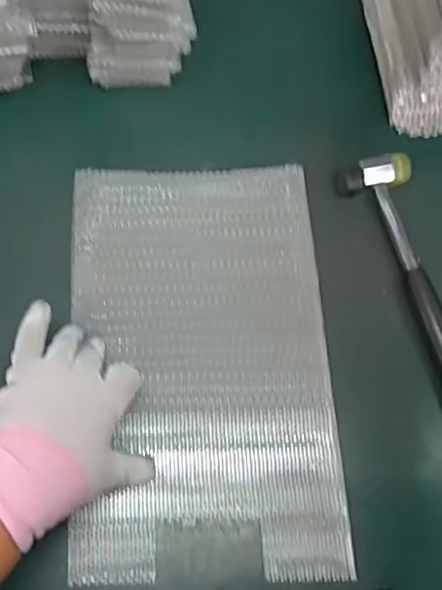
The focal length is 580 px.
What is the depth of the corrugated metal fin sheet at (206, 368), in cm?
45.6
